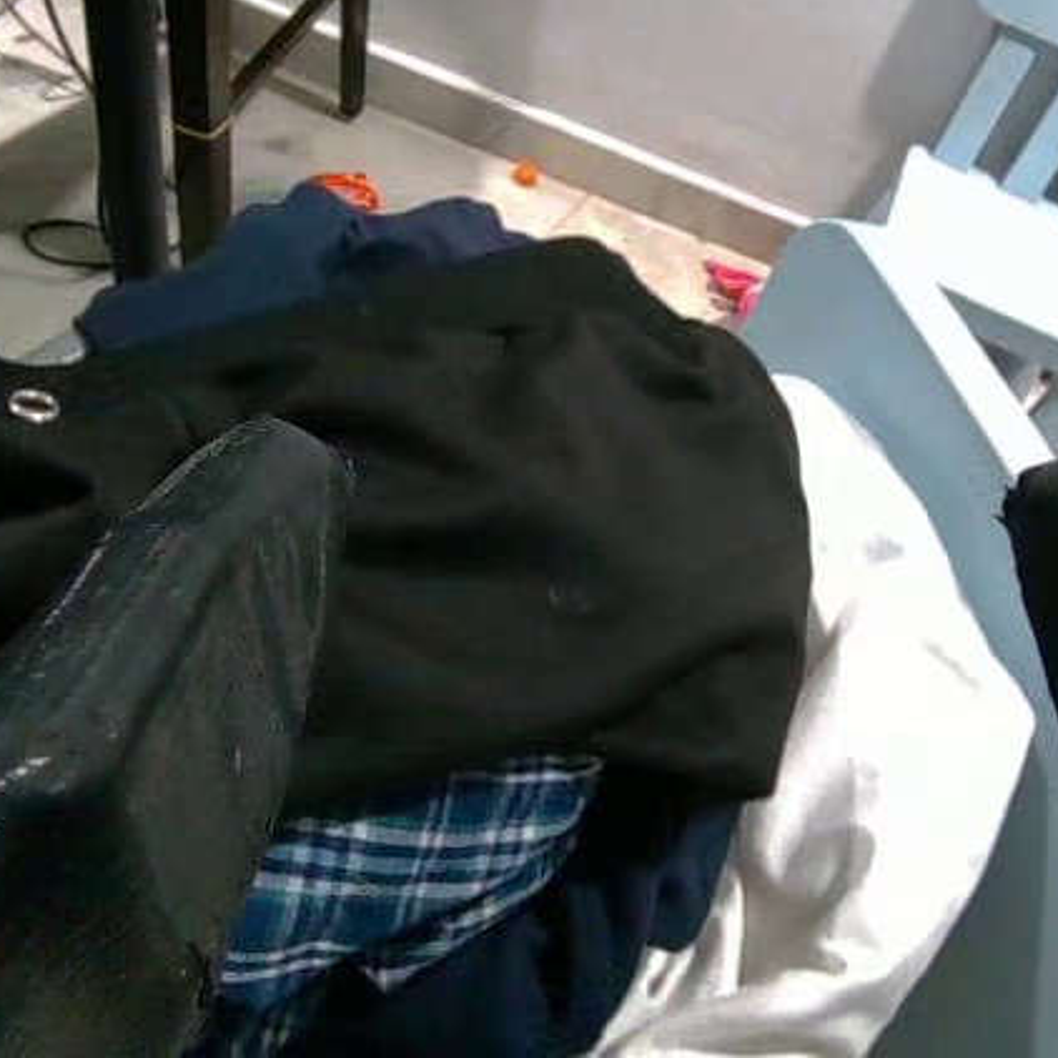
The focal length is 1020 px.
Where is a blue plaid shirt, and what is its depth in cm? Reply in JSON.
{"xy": [387, 888], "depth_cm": 19.3}
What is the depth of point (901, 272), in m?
0.420
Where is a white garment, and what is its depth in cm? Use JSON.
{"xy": [853, 868], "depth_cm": 27.8}
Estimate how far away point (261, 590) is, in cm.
7.8
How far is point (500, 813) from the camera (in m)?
0.205
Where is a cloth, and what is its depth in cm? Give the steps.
Position in the image: (302, 249)
Endpoints: (100, 294), (475, 203)
Size in the image = sqrt((475 - 100)^2 + (294 - 203)^2) = 386 px
Actual size ≈ 14.6 cm
Distance = focal length * actual size / size in the image = 1020 * 14.6 / 386 = 38.6 cm
